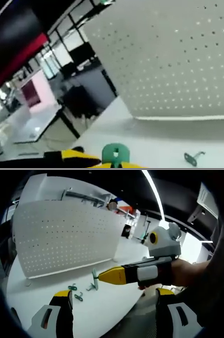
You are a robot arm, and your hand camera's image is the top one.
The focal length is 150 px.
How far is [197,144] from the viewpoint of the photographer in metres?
0.305

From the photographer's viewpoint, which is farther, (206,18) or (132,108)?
(132,108)

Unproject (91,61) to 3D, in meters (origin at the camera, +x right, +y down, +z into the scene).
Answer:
(-0.440, -0.487, 3.179)

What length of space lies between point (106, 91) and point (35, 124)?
1782 millimetres

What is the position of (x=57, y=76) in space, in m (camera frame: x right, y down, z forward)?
(-1.828, -0.278, 4.881)

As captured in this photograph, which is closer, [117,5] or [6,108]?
[117,5]

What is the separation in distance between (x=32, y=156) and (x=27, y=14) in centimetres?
67.7

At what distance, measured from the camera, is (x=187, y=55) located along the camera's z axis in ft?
1.017

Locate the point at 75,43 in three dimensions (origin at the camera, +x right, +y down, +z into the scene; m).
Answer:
(-1.237, -1.368, 4.935)

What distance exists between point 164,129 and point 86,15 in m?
4.314

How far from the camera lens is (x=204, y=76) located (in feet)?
1.010

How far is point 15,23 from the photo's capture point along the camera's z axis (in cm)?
60.0

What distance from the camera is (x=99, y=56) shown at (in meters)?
0.485

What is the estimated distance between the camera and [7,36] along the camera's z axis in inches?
24.64

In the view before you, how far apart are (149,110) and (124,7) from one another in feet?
1.066

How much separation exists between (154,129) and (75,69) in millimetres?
2760

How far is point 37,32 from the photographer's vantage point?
24.08 inches

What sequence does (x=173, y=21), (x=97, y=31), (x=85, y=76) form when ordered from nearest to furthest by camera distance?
(x=173, y=21) → (x=97, y=31) → (x=85, y=76)

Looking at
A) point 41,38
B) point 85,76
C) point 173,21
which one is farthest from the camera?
point 85,76

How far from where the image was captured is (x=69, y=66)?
2.981 m

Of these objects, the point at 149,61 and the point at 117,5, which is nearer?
the point at 117,5

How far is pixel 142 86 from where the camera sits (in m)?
0.444
